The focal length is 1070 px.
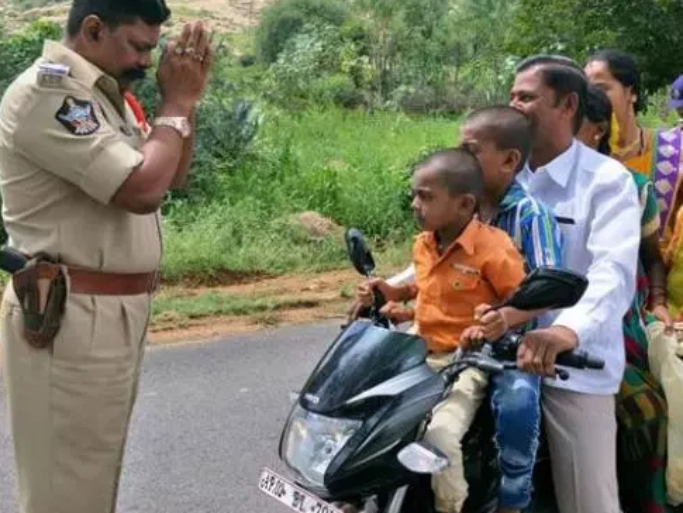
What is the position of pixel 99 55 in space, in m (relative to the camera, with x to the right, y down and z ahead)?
(-0.57, -0.48, 2.58)

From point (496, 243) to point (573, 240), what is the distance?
0.32m

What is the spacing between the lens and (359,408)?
7.85ft

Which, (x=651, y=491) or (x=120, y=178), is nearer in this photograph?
(x=120, y=178)

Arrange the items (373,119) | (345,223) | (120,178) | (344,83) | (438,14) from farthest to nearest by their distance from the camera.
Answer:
(438,14) > (344,83) > (373,119) > (345,223) > (120,178)

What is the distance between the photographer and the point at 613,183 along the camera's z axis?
110 inches

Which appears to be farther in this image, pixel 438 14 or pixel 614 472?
pixel 438 14

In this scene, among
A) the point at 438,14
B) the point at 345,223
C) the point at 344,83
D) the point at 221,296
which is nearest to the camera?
the point at 221,296

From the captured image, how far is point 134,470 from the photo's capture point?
15.9ft

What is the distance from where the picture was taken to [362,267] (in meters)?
3.12

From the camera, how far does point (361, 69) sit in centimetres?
2355

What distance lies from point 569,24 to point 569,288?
9.36m

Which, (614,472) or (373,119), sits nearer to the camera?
(614,472)

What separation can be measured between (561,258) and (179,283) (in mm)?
6199

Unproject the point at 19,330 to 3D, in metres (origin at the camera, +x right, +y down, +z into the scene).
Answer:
(-0.78, 0.18, 2.63)

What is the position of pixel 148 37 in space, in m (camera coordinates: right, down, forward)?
(-0.46, -0.53, 2.60)

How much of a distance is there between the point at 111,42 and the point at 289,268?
6639 millimetres

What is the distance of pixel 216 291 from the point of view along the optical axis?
845cm

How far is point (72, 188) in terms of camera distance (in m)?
2.54

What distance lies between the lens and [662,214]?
3.57m

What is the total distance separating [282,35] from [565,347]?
36723mm

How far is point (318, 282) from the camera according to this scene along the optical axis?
28.6ft

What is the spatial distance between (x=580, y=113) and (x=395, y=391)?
1.02 meters
